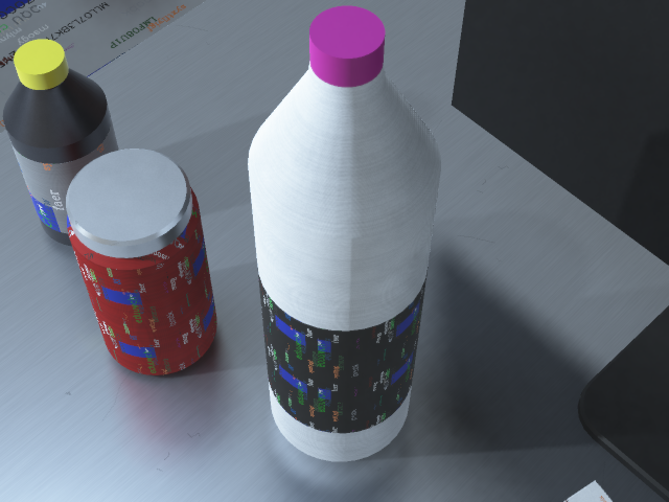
Query: Range to the bottle at <343, 243> (inches)?
Result: 18.2 inches
Query: Range to the jar at <143, 259> (inches)?
Result: 22.8 inches
Query: Range to the surface at <263, 100> (inches)?
Result: 32.3 inches
Query: Range to the surface at <278, 185> (inches)?
Result: 18.1 inches
Query: Range to the surface at <216, 411> (inches)?
Result: 26.3 inches
Query: Range to the surface at <227, 70> (inches)?
Result: 33.0 inches
Query: Is the surface at <648, 135> less than 13 inches away from where the picture was taken?
Result: no
